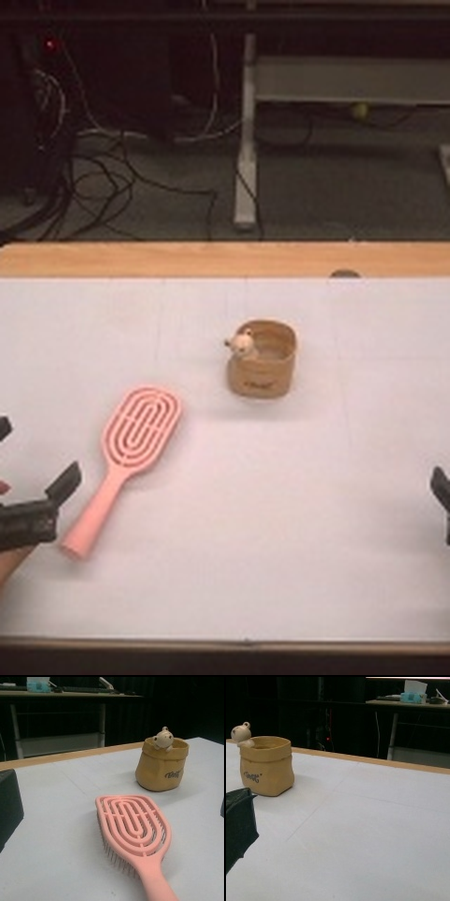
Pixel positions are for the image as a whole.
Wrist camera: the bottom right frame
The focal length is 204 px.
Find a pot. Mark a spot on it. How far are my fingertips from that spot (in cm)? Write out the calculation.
Where the fingertips would meet: pixel (353, 801), depth ≈ 11.2 cm
Pot: pixel (266, 764), depth ≈ 29.2 cm
Ahead = object depth - fingertip depth = 29.2 - 11.2 = 18.0 cm
Right of the fingertips ≈ -11.0 cm
Down from the fingertips ≈ -4.2 cm
Total distance = sqrt(ahead^2 + right^2 + down^2) = sqrt(18.0^2 + (-11.0)^2 + (-4.2)^2) = 21.5 cm
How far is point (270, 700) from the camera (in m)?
1.285
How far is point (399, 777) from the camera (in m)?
0.393
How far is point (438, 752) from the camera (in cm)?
164.8
